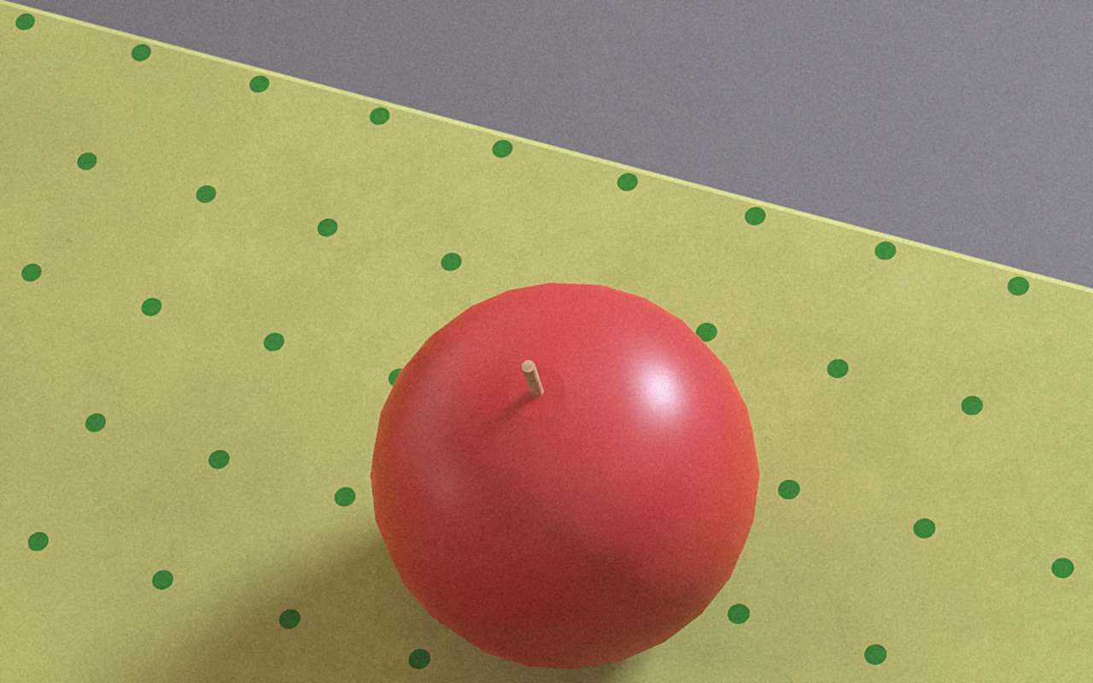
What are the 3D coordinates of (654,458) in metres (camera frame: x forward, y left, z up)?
(0.791, -0.020, -0.022)

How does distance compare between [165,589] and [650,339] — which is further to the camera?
[165,589]

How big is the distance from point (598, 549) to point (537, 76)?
100.0cm

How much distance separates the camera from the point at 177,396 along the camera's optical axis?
886mm

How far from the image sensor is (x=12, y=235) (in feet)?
2.992

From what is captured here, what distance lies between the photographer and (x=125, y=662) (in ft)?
2.816

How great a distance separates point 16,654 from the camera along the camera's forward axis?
33.98 inches

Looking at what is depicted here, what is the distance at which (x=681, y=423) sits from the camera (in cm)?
79.6

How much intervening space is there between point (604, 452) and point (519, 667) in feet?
0.238

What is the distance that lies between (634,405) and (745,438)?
0.096 ft

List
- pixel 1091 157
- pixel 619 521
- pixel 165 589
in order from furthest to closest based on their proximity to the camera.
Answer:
1. pixel 1091 157
2. pixel 165 589
3. pixel 619 521

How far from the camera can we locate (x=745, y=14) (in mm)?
1777

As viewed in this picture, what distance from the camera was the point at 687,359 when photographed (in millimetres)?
806

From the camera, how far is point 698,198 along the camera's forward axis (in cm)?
89.0

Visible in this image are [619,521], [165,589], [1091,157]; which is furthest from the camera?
[1091,157]

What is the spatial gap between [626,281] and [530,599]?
10.9 centimetres

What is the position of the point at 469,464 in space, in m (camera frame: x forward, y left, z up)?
(0.793, 0.014, -0.023)

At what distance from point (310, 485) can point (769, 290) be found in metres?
0.103

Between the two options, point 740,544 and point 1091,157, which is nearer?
point 740,544

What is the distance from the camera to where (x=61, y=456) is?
0.884 metres

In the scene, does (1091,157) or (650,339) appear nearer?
(650,339)

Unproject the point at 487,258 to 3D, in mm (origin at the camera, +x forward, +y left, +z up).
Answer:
(891, 12, 17)

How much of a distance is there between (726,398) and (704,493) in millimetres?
22
